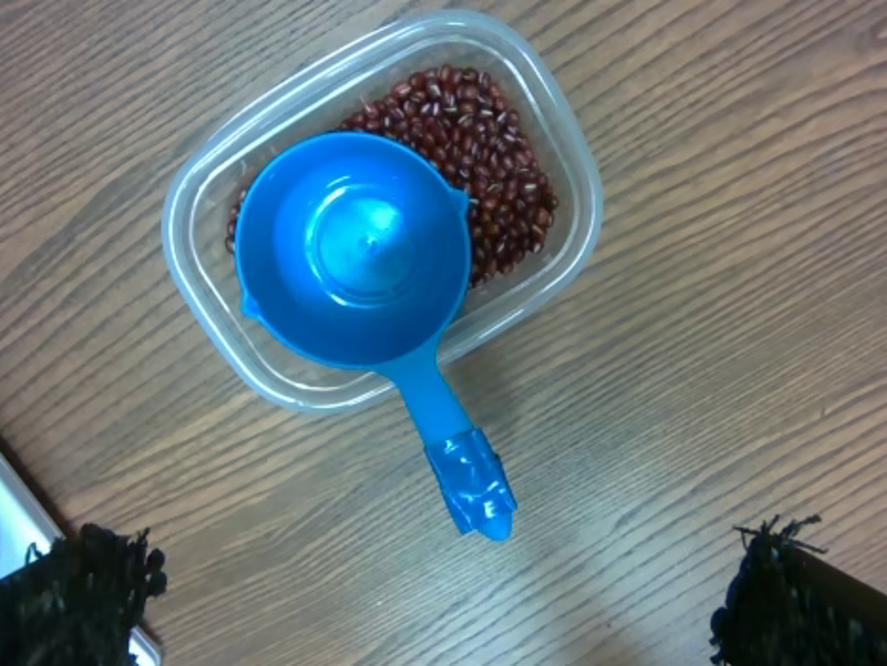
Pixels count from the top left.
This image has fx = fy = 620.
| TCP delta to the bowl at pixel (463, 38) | right 0.6 cm, up 7.8 cm and forward 17.4 cm |
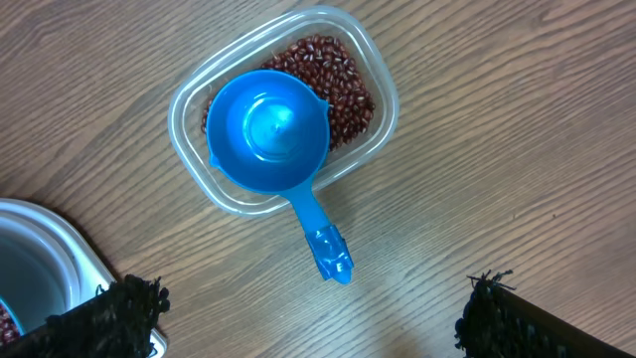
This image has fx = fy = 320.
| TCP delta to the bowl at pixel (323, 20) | right 0.5 cm, up 7.8 cm and forward 17.3 cm |
